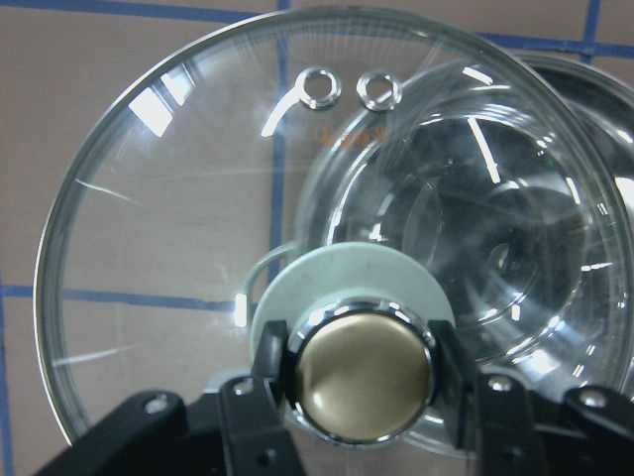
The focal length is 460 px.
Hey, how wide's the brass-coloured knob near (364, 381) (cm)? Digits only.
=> 4
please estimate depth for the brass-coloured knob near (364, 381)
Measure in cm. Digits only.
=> 13
